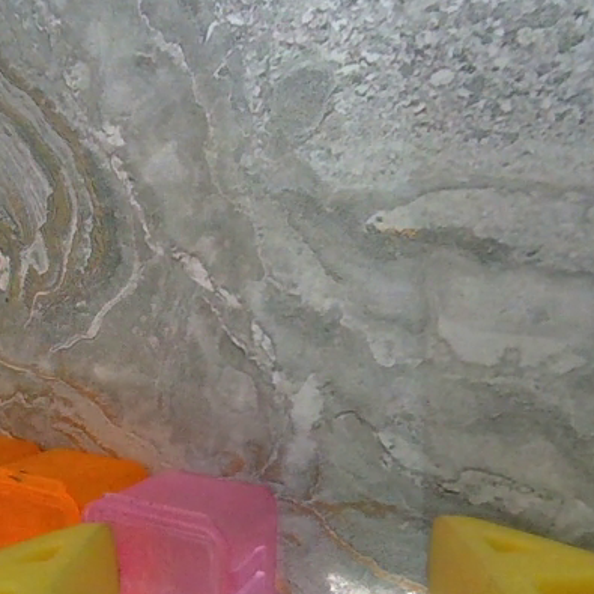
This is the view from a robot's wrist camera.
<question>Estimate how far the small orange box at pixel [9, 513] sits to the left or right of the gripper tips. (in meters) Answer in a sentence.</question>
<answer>Relative to the jaws, the side-to-side position of the small orange box at pixel [9, 513] is 0.047 meters left.</answer>
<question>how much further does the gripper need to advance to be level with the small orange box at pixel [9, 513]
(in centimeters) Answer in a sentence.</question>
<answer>The forward offset of the small orange box at pixel [9, 513] from the gripper's fingertips along the approach axis is 1.2 centimeters.</answer>
